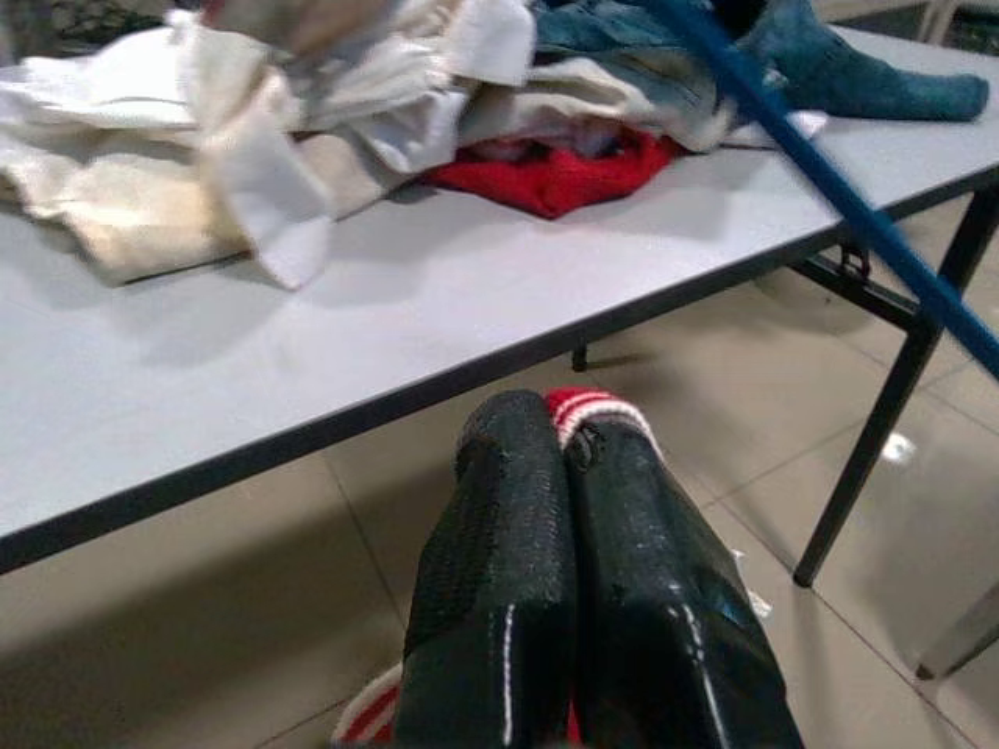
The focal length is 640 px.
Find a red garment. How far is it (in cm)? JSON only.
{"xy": [550, 183], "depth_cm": 34.5}
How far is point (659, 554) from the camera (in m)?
0.06
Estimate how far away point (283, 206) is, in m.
0.29
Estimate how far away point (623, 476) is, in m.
0.07
